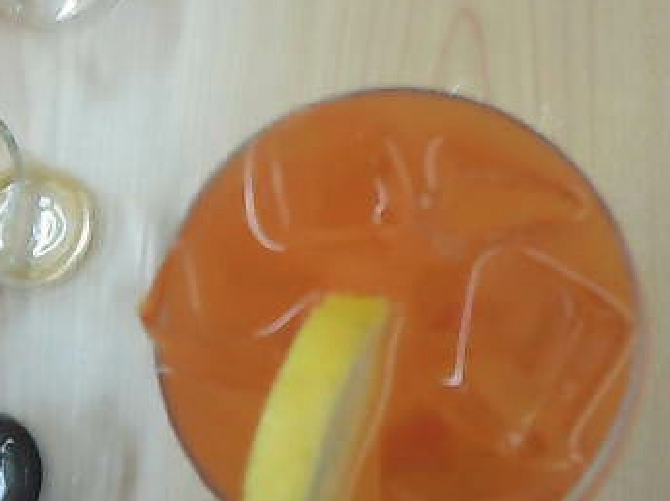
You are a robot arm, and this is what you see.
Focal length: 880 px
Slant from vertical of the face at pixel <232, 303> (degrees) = 80
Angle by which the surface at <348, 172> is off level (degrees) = 17
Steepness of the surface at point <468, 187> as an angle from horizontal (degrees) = 15
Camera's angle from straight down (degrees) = 15
